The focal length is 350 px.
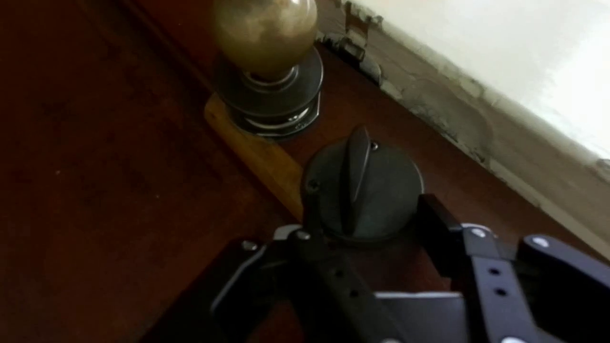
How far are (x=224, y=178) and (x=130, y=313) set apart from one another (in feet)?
0.314

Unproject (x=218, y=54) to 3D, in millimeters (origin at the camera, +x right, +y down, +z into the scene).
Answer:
(-56, -76, 220)

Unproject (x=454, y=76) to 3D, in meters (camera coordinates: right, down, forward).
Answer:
(0.079, -0.052, 0.188)

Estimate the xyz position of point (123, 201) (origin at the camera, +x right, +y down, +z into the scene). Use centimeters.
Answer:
(-12.2, 1.8, 23.3)

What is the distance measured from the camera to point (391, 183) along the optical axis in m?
0.180

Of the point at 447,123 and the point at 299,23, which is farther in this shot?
the point at 447,123

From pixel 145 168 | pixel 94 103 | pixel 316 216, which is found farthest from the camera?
pixel 94 103

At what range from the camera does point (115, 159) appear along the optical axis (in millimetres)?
249

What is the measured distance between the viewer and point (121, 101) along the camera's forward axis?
27.5 centimetres

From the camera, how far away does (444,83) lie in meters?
0.194

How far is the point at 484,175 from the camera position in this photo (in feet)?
0.641

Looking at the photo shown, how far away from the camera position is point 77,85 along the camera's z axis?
0.285 m

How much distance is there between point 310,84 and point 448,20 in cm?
8.8

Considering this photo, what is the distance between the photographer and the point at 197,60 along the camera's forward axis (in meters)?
0.253

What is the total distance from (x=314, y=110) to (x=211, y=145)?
0.267ft

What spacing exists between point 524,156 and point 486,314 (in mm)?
132

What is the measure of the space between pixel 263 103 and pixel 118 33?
0.643ft

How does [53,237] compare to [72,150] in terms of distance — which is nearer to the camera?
[53,237]

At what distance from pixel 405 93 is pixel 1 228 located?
0.273 metres

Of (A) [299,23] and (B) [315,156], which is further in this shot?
(B) [315,156]

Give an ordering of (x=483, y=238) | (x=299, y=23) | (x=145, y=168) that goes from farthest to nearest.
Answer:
(x=145, y=168), (x=299, y=23), (x=483, y=238)

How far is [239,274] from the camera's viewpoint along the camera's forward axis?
10.3cm

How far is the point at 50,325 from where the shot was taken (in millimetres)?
196
